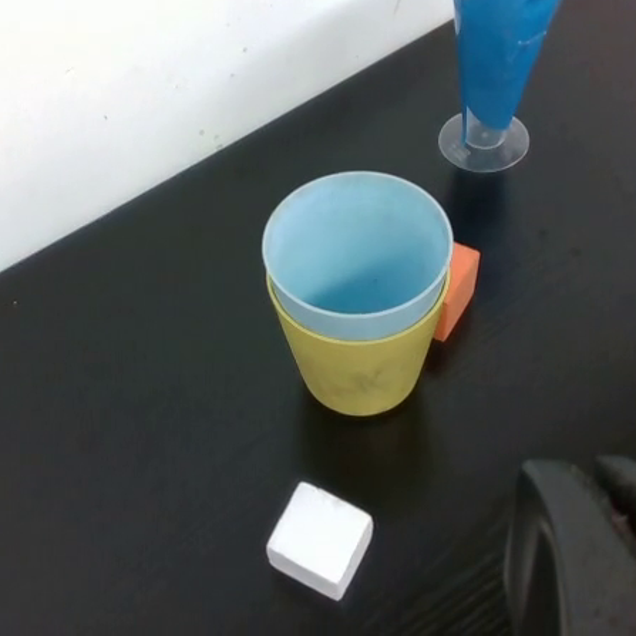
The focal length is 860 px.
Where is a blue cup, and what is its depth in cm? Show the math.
Location: (359, 241)
Edges: (272, 283), (450, 227)
Size in pixels = √((450 − 272)² + (283 − 227)²) = 187 px
Actual size ≈ 7.7 cm
Distance = focal length × actual size / size in pixels = 860 × 7.7 / 187 = 35.4 cm
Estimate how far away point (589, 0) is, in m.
0.621
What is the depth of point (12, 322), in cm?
51.0
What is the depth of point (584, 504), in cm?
9.8
